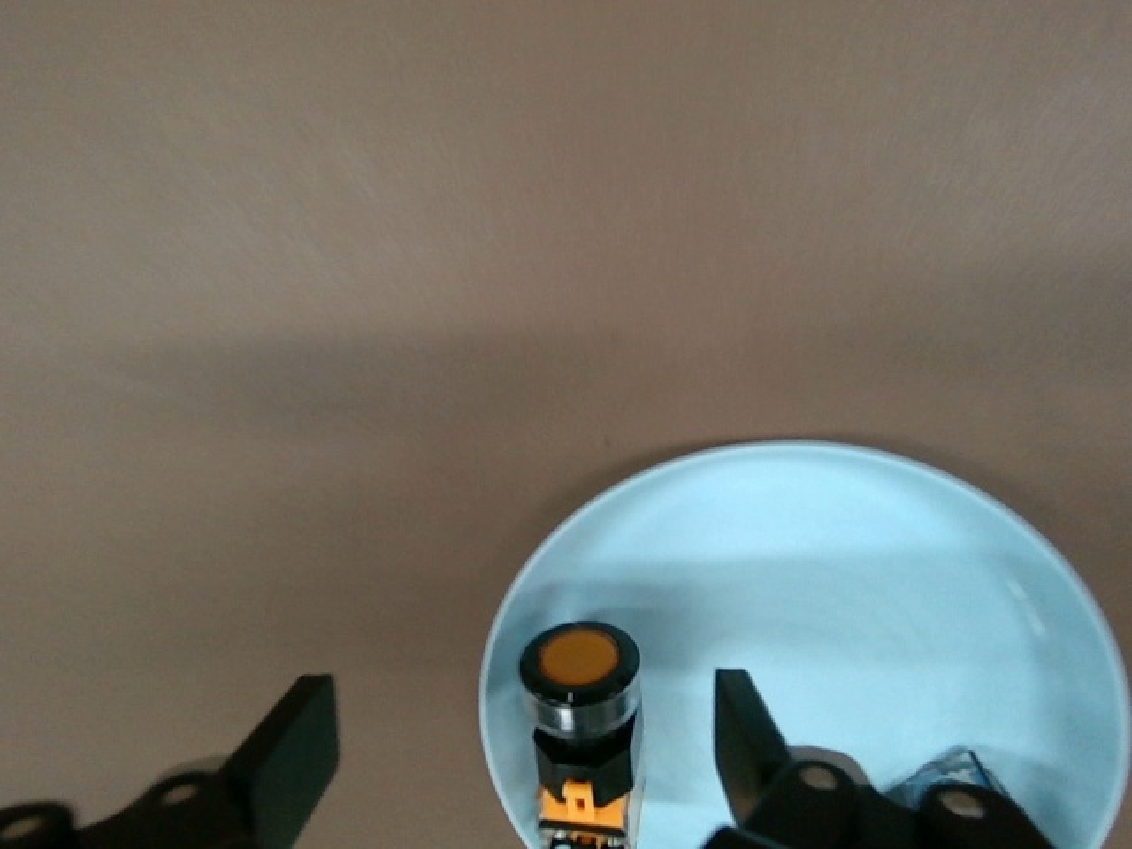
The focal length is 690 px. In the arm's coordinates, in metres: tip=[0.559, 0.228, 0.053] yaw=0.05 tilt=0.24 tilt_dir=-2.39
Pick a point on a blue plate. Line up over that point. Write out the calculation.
Blue plate: pixel (906, 623)
Where the gripper would land: (556, 623)
Gap right in the picture ≈ 0.102 m
Gap up in the picture ≈ -0.007 m
Picture right, in the arm's axes = (cos(yaw), sin(yaw)) = (cos(0.05), sin(0.05)) = (0.999, 0.050)
Picture up, in the arm's axes = (-sin(yaw), cos(yaw)) = (-0.050, 0.999)
Move = gap right · picture right + gap up · picture up = 0.102 · (0.999, 0.050) + (-0.007) · (-0.050, 0.999) = (0.102, -0.002) m
Goal = tip + move = (0.559, 0.228) + (0.102, -0.002) = (0.661, 0.226) m
Length of the move = √(0.102² + (-0.002)²) = 0.102 m
Lined up before moving (within 0.02 m)? 0.102 ≥ 0.02, so no
